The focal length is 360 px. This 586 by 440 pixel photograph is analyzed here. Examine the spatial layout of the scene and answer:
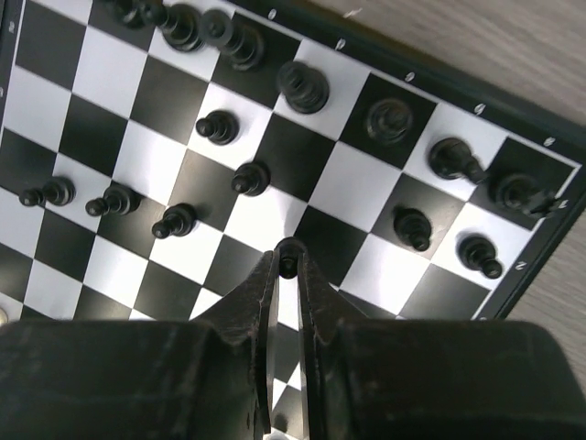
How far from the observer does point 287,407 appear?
19.7 centimetres

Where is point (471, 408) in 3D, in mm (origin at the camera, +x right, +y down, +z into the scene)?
(14, 15, 29)

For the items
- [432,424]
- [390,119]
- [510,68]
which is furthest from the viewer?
[510,68]

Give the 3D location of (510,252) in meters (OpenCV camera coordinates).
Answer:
(0.096, 0.015, 0.159)

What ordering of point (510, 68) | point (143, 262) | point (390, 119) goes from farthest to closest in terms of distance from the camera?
1. point (143, 262)
2. point (510, 68)
3. point (390, 119)

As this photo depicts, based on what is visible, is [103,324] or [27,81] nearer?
[103,324]

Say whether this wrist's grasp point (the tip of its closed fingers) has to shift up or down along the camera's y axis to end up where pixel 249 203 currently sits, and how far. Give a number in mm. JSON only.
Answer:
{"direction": "up", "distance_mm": 25}

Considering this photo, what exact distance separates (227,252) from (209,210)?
0.02m

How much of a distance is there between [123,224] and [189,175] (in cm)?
4.6

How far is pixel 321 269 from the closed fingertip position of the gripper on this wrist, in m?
0.03

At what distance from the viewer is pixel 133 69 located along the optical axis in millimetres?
163

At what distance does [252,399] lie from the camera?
0.07 meters

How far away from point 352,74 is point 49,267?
0.19 metres

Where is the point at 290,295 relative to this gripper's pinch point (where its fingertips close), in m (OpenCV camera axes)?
(0.001, 0.020, 0.030)

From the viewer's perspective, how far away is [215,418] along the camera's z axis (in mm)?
50

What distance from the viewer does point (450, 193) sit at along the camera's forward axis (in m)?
0.16

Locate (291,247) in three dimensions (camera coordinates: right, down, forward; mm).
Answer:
(-1, 12, 150)

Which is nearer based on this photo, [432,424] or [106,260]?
[432,424]

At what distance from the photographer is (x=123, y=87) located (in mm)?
165

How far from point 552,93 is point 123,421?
0.19 metres

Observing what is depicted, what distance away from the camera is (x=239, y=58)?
0.476ft

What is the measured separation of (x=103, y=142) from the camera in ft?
0.57

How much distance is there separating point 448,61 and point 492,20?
23 mm

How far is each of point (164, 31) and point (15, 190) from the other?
0.12 meters

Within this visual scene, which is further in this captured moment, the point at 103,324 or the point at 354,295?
the point at 354,295

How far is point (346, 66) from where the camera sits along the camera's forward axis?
149 millimetres

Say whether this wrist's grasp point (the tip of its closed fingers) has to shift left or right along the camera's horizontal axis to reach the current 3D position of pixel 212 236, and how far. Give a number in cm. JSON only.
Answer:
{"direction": "left", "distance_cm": 3.7}
